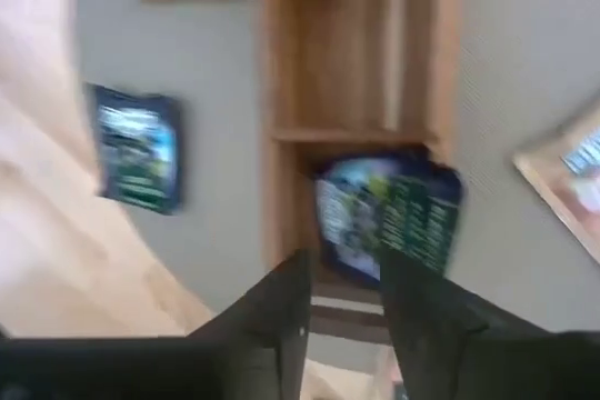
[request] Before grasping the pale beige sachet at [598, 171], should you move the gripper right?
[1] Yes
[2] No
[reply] 1
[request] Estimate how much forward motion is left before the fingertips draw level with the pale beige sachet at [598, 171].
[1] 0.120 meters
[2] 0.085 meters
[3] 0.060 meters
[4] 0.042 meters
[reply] 3
